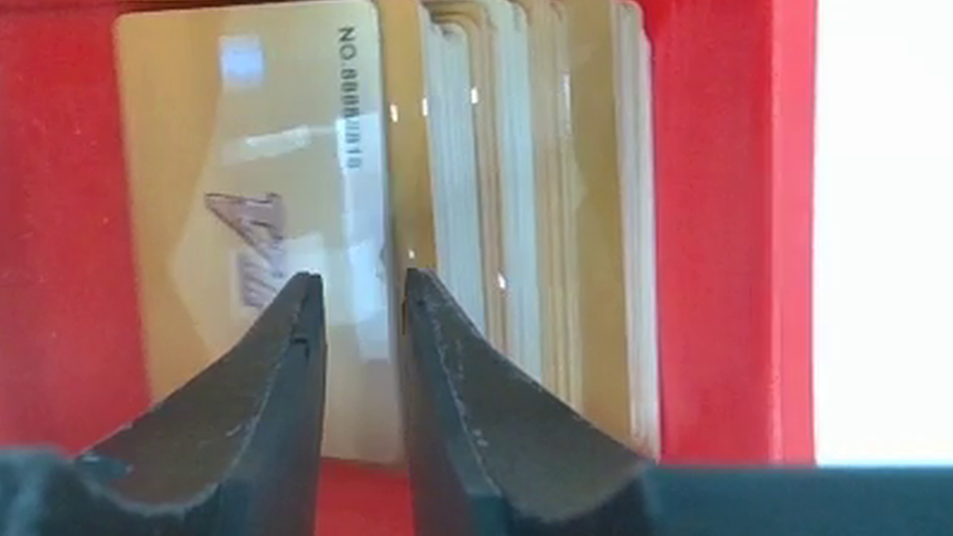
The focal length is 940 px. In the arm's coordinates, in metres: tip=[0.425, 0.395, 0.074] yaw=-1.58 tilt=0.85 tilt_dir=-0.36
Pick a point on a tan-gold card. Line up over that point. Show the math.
Tan-gold card: pixel (255, 101)
Where the gripper would land: (318, 269)
Offset right in the picture: about -0.009 m
Offset up in the picture: about 0.030 m
Picture right, in the arm's axes = (cos(yaw), sin(yaw)) = (cos(-1.58), sin(-1.58)) = (-0.009, -1.000)
Picture up, in the arm's axes = (-sin(yaw), cos(yaw)) = (1.000, -0.009)
Move = offset right * picture right + offset up * picture up = -0.009 * (-0.009, -1.000) + 0.030 * (1.000, -0.009) = (0.030, 0.009) m
Goal = tip + move = (0.425, 0.395) + (0.030, 0.009) = (0.455, 0.404) m
Length of the move = sqrt(0.030^2 + 0.009^2) = 0.031 m
Lined up before moving (within 0.02 m)? 0.031 >= 0.02, so no
